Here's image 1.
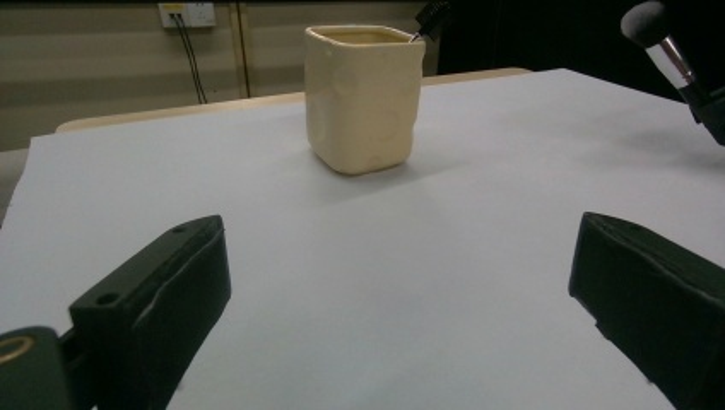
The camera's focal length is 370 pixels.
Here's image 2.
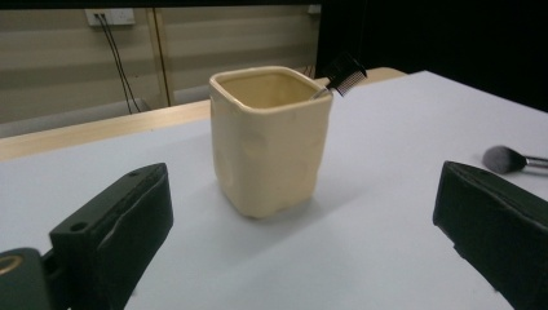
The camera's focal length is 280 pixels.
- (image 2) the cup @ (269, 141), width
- 95 millimeters
